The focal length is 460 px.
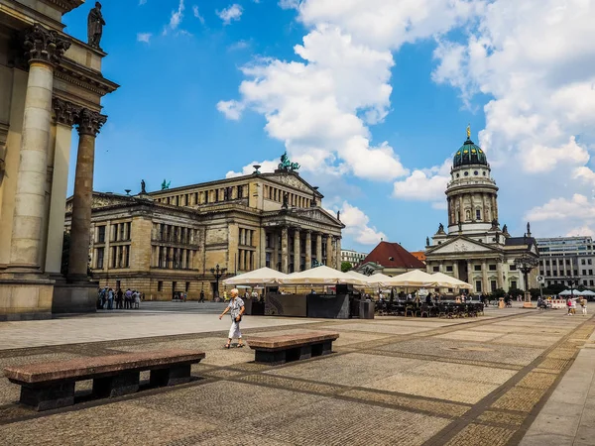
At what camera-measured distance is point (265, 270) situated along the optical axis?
1157 inches

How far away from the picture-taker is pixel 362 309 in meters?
27.4

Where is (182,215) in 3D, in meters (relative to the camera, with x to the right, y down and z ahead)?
(-17.53, -1.14, 70.62)

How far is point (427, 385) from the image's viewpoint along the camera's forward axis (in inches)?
315

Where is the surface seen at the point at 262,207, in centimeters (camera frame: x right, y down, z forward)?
(-599, -261, 7850)

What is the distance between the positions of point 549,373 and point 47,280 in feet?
61.9

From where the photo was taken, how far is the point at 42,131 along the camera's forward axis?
65.5 ft

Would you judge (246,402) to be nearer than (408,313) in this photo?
Yes

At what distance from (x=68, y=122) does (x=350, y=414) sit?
24.8m

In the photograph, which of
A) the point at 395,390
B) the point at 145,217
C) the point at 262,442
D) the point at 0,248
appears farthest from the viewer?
the point at 145,217

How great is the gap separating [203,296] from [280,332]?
53.9m

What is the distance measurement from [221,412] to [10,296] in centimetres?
1627

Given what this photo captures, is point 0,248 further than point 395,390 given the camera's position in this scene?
Yes

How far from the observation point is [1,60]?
70.9 ft

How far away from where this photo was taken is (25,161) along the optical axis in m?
19.6

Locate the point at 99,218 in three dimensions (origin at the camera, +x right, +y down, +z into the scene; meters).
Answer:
(-29.41, -0.66, 68.62)

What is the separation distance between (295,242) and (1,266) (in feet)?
195

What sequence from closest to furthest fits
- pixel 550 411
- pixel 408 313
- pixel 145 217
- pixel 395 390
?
pixel 550 411
pixel 395 390
pixel 408 313
pixel 145 217

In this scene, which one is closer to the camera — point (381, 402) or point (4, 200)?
point (381, 402)

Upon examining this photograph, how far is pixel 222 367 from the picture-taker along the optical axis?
9430 millimetres

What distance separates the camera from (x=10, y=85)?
72.5ft

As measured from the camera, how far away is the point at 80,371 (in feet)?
20.3

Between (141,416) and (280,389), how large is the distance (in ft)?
7.94
